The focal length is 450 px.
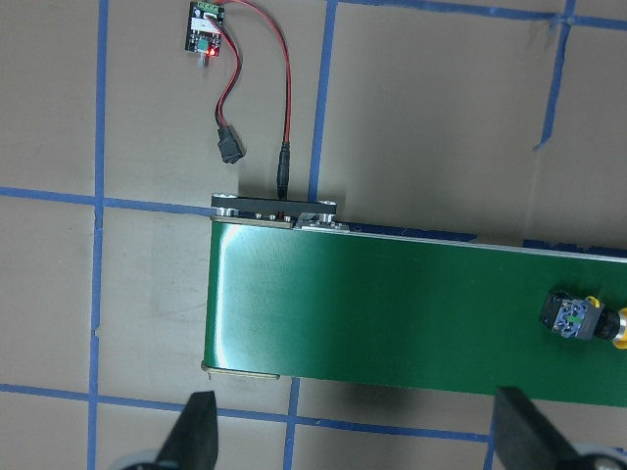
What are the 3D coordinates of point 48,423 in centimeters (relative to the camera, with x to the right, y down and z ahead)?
(-32.8, 22.9, 55.4)

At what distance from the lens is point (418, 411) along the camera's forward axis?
0.54 meters

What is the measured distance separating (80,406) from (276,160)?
0.38 m

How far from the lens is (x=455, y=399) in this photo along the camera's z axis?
0.54 metres

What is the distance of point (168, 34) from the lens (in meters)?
0.48

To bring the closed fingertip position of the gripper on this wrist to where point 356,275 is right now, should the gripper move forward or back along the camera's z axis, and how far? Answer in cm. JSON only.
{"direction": "forward", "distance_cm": 28.5}

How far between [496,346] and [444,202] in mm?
160

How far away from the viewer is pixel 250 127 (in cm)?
49.5

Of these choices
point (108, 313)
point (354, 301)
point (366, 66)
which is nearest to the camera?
point (354, 301)

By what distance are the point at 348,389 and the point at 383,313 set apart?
140 millimetres

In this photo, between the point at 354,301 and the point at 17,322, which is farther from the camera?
the point at 17,322

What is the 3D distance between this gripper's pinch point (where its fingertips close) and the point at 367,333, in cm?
29.7

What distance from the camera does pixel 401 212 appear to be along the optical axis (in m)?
0.51

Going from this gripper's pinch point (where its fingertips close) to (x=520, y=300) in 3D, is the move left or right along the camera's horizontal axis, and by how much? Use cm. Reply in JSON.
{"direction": "right", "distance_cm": 18.8}

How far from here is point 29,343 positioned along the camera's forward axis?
1.769ft

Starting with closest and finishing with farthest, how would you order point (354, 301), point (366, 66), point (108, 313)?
point (354, 301) → point (366, 66) → point (108, 313)

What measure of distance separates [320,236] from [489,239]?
200mm

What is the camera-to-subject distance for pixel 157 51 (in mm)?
486

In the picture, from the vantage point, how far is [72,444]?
1.829ft

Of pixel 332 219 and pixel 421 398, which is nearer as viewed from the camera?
pixel 332 219

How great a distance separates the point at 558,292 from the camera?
44.1 cm

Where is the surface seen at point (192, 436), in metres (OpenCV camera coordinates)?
(-0.033, 0.053, 0.119)

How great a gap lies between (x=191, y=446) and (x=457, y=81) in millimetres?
463

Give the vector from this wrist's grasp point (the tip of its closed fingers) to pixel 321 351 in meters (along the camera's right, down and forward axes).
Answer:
(-0.007, 0.057, 0.296)

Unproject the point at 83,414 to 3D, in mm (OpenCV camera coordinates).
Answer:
(-282, 216, 551)

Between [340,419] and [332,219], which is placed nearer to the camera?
[332,219]

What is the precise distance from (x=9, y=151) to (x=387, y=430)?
54.1cm
